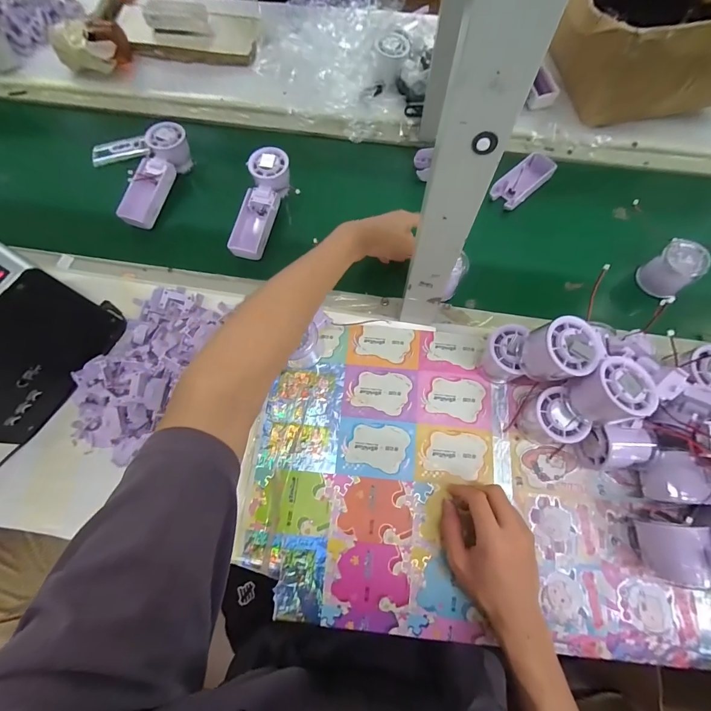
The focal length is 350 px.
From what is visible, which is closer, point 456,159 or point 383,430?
point 456,159

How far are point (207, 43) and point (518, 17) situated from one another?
735 millimetres

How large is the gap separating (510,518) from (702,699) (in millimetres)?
746

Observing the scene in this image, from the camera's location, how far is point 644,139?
0.58 metres

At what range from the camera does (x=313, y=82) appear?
1.876 feet

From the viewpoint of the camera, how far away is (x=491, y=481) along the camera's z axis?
396mm

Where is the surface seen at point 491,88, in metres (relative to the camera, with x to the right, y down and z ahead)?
(0.073, -0.143, 0.186)

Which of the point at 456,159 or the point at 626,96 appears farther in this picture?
the point at 626,96

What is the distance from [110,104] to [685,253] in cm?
90.9

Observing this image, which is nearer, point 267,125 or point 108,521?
point 108,521

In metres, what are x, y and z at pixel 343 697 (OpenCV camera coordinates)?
(-0.012, 0.351, 0.356)

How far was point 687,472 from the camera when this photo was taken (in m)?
0.35

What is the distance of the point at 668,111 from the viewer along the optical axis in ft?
1.88

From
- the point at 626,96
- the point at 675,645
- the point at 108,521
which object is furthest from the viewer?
the point at 626,96

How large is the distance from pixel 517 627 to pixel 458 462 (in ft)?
0.51

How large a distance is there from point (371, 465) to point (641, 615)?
309 mm

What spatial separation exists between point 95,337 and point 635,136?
866 mm

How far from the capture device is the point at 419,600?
0.36m

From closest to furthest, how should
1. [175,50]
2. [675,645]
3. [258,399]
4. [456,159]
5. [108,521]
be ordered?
[108,521]
[456,159]
[258,399]
[675,645]
[175,50]

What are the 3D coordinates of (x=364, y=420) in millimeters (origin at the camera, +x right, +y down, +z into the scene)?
(11, 79, 418)

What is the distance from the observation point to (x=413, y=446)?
0.41 metres

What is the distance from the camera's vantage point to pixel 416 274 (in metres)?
0.36

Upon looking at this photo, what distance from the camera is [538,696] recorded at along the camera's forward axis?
29.5cm
